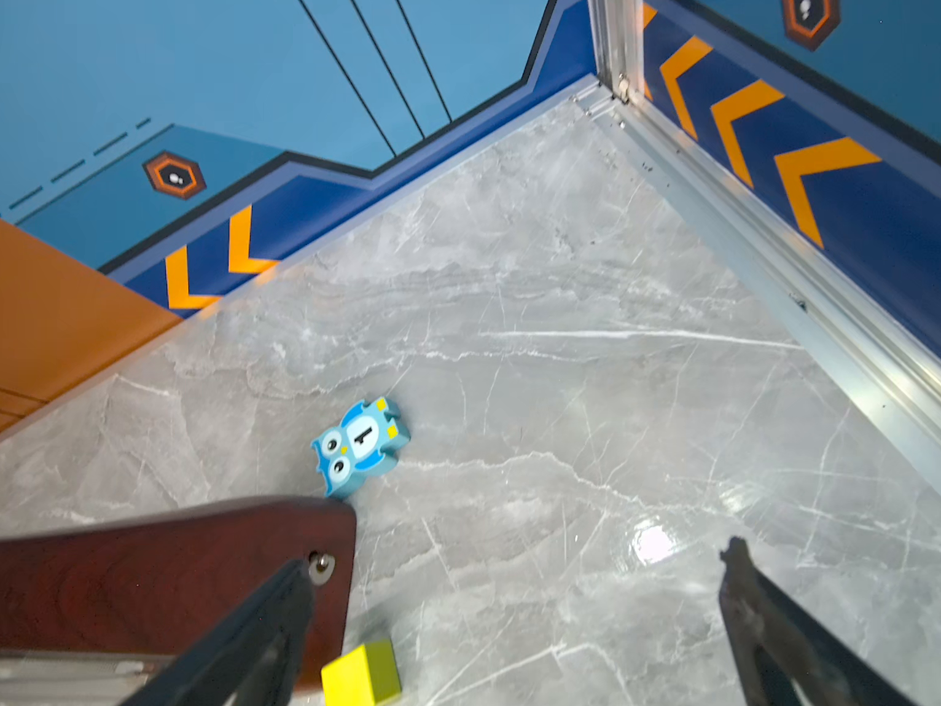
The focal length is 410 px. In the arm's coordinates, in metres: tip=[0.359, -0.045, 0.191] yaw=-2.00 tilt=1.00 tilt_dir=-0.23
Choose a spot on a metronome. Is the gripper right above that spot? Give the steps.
Metronome: at (130, 579)
Spot straight below the gripper: (606, 587)
Error right in the image ≈ -0.180 m
Error up in the image ≈ 0.000 m
Image right, in the arm's axes = (cos(yaw), sin(yaw)) = (cos(-2.00), sin(-2.00)) = (-0.416, -0.909)
Image up, in the arm's axes = (-sin(yaw), cos(yaw)) = (0.909, -0.416)
Move = error right × image right + error up × image up = -0.180 × (-0.416, -0.909) + 0.000 × (0.909, -0.416) = (0.075, 0.164) m
Goal = tip + move = (0.359, -0.045) + (0.075, 0.164) = (0.434, 0.119) m
Length of the move = √(0.075² + 0.164²) = 0.180 m
Lined up (within 0.02 m)? 0.180 ≥ 0.02, so no
